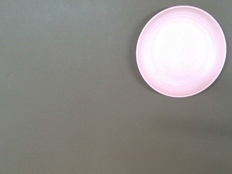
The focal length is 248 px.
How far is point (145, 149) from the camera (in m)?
0.64
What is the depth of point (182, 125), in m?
0.62
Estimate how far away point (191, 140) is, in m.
0.63
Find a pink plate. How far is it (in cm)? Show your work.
Location: (181, 51)
Opposite edges: (181, 6), (181, 97)
Apparent size = 97 − 6 = 91 px
Real size ≈ 20.0 cm
Depth = focal length × real size ÷ apparent size = 248 × 20.0 ÷ 91 = 54.5 cm
